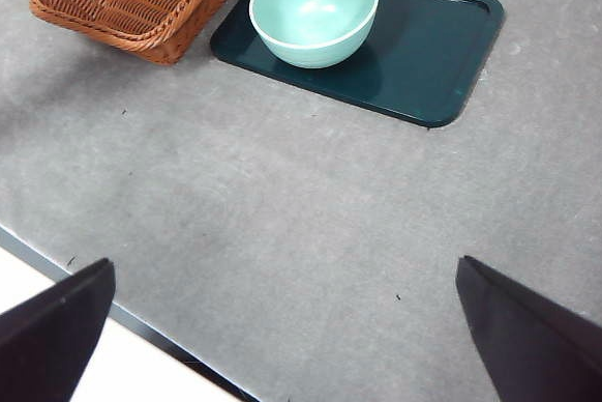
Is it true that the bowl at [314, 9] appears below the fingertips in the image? no
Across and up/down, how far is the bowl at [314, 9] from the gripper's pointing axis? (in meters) right: 0.030 m; up: 0.042 m
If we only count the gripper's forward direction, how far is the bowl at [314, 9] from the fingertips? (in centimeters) about 40.1 cm
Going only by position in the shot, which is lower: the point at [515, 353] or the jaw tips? the point at [515, 353]
